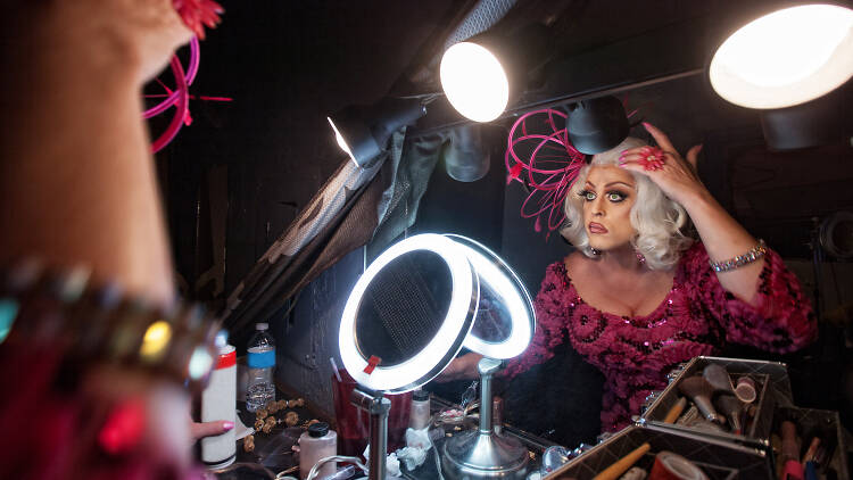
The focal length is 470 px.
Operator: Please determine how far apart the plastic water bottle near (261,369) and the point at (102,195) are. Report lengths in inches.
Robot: 35.2
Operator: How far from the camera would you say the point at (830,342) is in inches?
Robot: 31.0
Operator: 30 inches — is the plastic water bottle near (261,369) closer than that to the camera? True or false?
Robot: false
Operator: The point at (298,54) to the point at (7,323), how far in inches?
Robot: 46.4
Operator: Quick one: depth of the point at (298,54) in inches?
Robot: 49.7
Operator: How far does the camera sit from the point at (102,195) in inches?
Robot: 9.7
